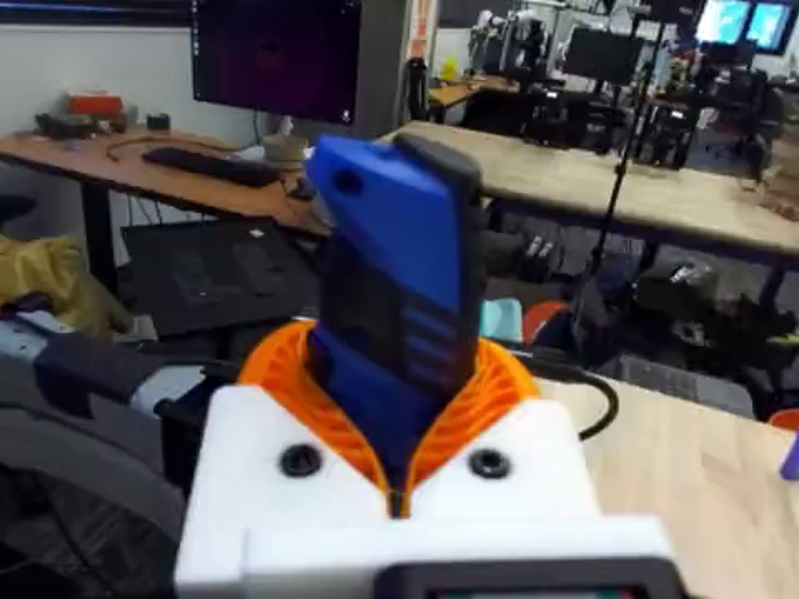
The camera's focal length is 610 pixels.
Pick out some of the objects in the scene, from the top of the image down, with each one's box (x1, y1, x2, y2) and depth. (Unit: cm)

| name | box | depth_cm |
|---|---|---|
| black computer monitor | [191, 0, 361, 125] | 176.9 |
| black computer monitor | [563, 27, 644, 85] | 438.6 |
| black keyboard | [143, 146, 280, 188] | 175.4 |

